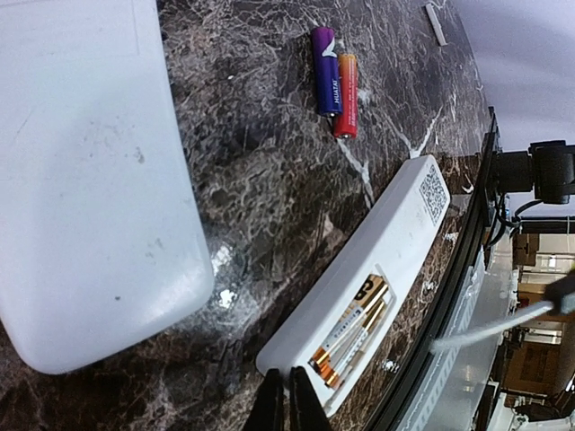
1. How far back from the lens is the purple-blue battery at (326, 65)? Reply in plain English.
It's 4.8 in away.
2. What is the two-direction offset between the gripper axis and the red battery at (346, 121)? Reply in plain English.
The alignment correction needed for the red battery at (346, 121) in gripper coordinates is 1.0 in to the right and 2.9 in up.
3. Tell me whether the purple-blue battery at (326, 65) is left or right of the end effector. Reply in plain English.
Looks like right.
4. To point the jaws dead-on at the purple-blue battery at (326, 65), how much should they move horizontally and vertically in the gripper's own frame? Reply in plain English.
It's 0.7 in to the right and 3.8 in up in the gripper's frame.
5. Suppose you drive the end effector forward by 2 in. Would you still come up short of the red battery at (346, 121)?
Yes
